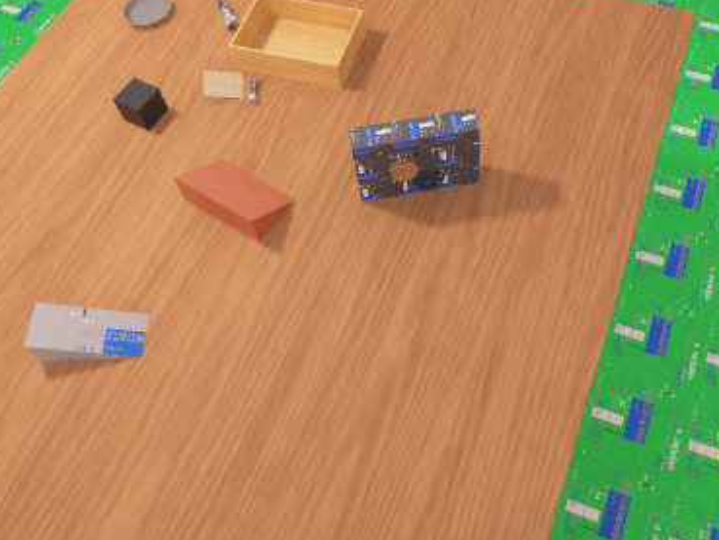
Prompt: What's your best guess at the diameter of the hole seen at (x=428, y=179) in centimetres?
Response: 4.8 centimetres.

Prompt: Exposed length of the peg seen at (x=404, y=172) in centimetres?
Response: 0.9 centimetres.

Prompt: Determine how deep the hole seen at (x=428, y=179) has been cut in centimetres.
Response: 1.9 centimetres.

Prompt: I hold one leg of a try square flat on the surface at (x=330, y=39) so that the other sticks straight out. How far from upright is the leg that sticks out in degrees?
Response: 0°.

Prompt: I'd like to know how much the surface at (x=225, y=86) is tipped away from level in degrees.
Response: 19°.

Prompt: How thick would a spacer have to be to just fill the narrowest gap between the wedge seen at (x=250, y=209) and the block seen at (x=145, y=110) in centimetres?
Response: 13.9 centimetres.

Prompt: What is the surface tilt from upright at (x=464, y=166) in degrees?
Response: 0°.

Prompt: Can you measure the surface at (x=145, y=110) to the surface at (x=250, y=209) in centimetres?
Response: 27.1 centimetres.

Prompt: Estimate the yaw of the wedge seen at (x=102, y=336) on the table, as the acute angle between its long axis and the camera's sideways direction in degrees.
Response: 1°.

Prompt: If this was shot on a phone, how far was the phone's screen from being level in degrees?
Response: 29°.

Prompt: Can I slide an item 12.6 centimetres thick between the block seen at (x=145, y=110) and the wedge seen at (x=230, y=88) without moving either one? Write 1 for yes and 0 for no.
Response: 0

